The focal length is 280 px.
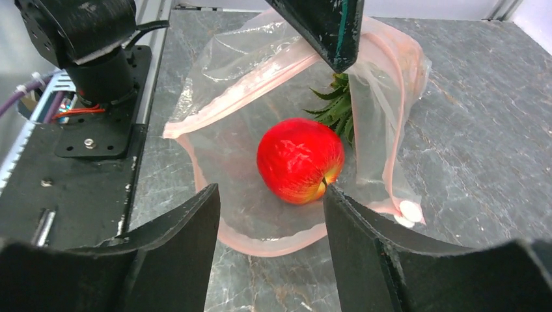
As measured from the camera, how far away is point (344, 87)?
0.320 m

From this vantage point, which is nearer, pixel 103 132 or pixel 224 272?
pixel 224 272

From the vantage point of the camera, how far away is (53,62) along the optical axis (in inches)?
10.50

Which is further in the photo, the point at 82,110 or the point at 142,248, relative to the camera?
the point at 82,110

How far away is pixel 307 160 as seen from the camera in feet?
0.757

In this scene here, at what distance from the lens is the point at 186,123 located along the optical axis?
0.507ft

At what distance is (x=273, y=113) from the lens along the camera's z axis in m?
0.365

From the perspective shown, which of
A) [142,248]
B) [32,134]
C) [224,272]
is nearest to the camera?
[142,248]

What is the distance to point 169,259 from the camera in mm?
77

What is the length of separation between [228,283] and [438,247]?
21.0cm

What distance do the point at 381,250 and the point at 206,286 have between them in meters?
0.081

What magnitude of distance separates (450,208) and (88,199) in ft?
1.235

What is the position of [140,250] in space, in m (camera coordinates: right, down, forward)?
(-0.031, 0.021, 0.064)

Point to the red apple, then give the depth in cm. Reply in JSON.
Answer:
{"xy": [301, 160], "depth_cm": 23.0}

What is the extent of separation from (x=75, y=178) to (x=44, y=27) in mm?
139

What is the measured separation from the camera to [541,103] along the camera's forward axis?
0.435 metres

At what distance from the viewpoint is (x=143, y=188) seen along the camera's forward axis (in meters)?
0.286

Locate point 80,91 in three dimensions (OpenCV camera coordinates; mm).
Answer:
(-219, -74, 314)
